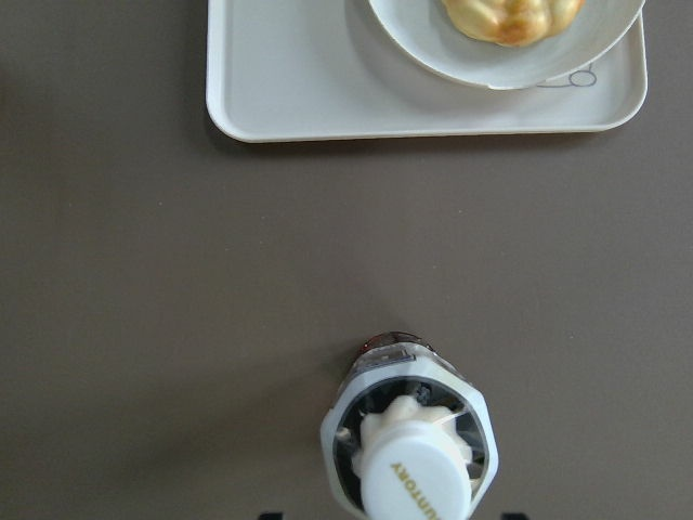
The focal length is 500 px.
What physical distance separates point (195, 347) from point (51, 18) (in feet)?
0.931

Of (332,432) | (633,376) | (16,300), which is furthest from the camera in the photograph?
(16,300)

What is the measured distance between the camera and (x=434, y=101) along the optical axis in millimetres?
361

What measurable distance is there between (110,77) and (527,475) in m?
0.417

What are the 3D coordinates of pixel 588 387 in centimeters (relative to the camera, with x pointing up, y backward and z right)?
(-8.7, -33.6, 16.1)

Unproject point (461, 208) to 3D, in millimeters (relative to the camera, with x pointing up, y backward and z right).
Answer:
(35, -354, 81)

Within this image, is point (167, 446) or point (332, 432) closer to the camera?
point (332, 432)

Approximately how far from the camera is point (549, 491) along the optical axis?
1.086 feet

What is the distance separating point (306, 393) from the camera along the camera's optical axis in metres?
0.349

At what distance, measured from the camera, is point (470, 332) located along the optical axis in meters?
0.345

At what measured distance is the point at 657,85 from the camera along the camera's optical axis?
1.152ft

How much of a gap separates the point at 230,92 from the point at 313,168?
0.282 feet

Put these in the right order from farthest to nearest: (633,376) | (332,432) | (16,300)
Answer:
(16,300) → (633,376) → (332,432)

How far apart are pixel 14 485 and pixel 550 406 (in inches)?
15.05

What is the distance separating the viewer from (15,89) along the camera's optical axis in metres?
0.389

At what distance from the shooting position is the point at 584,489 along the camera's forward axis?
330 millimetres

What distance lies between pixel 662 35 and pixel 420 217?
21.5 centimetres

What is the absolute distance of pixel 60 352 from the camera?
365mm

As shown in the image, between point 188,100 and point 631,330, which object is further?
point 188,100

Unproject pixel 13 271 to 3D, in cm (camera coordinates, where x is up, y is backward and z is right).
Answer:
(-1.0, -37.5, -25.1)

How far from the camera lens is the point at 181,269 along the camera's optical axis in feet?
1.197

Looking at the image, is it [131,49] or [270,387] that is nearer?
[270,387]

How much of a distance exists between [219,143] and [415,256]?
0.167 meters
